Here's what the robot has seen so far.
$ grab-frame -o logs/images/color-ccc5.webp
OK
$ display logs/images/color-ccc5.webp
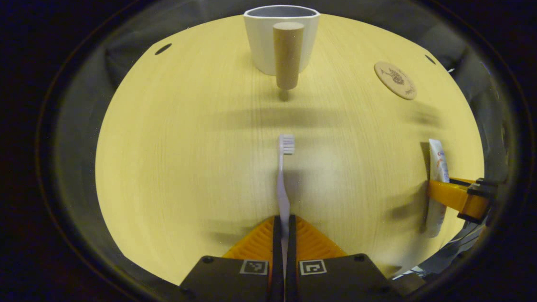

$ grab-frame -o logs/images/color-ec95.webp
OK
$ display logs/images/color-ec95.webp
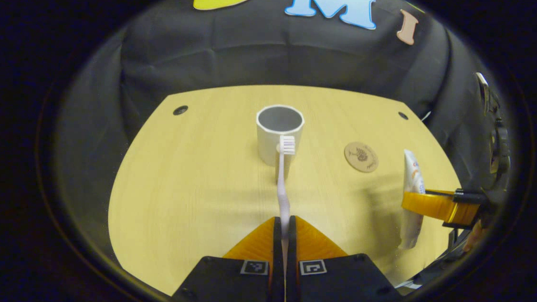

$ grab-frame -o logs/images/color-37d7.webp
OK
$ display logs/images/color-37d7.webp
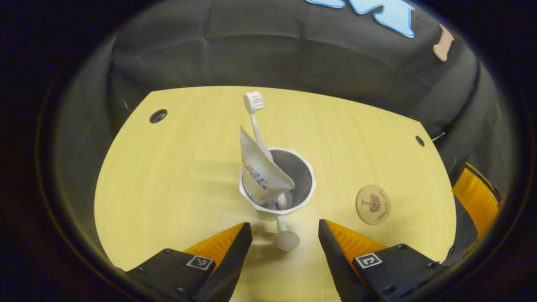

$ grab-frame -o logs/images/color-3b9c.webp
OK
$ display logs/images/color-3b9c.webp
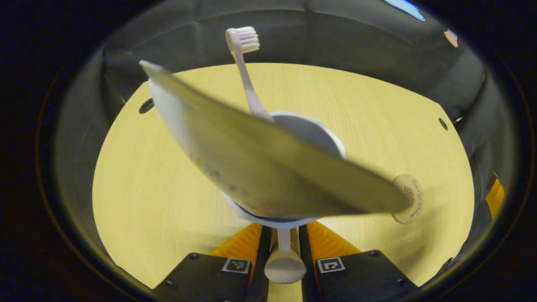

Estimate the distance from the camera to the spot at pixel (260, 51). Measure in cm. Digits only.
35.1
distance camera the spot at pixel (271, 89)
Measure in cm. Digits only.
27.8
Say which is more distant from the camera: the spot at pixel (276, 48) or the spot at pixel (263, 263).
spot at pixel (276, 48)
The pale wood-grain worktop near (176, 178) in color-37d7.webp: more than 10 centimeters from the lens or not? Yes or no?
Yes.
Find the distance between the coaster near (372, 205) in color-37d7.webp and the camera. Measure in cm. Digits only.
23.7
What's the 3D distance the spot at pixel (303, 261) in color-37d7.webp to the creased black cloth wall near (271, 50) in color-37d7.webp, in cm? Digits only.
58.7
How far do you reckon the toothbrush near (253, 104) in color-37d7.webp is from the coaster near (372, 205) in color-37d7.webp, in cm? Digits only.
30.3
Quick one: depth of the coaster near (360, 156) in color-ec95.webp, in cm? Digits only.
32.8
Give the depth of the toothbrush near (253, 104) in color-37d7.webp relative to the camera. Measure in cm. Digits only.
12.1
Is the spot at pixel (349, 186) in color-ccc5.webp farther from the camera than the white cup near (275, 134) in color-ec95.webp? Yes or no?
No.
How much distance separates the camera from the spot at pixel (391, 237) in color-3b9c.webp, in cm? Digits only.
13.9
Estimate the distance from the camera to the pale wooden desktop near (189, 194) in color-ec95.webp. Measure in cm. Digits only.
27.7
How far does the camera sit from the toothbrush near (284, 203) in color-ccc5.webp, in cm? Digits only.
13.7
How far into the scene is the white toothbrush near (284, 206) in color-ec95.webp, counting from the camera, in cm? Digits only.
13.4
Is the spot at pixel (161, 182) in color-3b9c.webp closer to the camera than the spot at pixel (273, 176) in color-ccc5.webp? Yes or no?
No.
